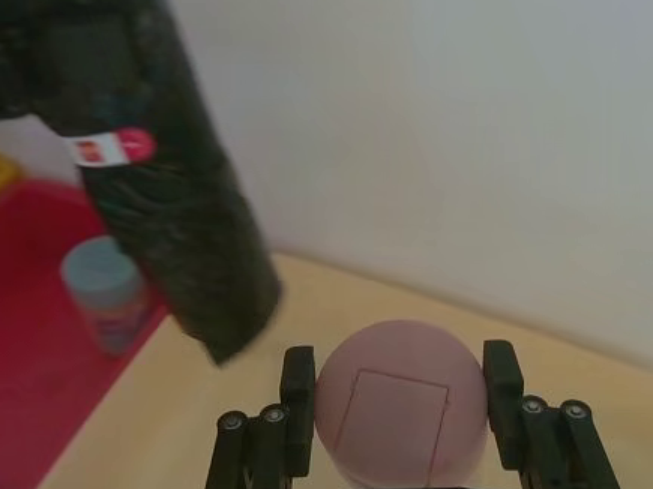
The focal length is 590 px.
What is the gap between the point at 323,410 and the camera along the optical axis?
16.5cm

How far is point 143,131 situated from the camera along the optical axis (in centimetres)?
16.8

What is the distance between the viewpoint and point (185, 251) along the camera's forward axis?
191mm

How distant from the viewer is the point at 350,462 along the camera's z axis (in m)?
0.158

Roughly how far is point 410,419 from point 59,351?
362 mm

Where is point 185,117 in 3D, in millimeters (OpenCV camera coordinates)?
(-40, -36, 171)

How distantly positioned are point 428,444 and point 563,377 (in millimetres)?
271

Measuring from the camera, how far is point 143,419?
1.226 ft

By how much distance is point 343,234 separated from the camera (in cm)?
41.8

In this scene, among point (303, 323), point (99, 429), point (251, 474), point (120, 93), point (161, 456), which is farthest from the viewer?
point (303, 323)

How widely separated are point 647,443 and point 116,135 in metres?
0.390

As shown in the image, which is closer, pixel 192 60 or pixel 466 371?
pixel 466 371

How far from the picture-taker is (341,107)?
344 mm

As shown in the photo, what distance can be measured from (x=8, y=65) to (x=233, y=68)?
21.8cm

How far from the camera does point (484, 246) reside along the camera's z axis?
369mm

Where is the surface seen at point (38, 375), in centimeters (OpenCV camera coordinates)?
(-20.4, 9.4, 43.3)

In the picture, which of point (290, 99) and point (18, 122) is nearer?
point (290, 99)

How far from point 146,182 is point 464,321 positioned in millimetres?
269

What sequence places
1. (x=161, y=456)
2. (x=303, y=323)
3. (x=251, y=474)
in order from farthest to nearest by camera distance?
1. (x=303, y=323)
2. (x=161, y=456)
3. (x=251, y=474)

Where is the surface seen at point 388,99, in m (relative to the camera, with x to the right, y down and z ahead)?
(0.034, -0.080, 0.326)

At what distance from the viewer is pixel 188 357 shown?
1.340 feet

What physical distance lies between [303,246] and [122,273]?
0.126m

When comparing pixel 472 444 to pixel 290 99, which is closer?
pixel 472 444
